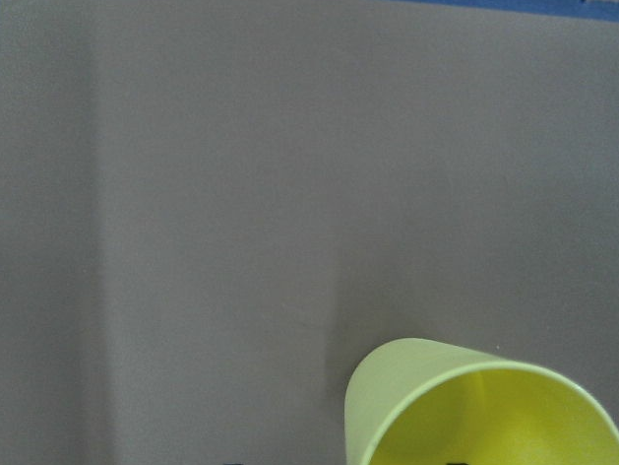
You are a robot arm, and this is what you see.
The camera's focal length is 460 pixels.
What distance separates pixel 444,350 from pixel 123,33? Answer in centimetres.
roughly 18.5 cm
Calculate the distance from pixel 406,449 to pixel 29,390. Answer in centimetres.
roughly 16.0 cm
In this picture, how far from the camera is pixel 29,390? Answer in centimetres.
roughly 18.8 cm
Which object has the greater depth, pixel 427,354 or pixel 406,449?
pixel 406,449
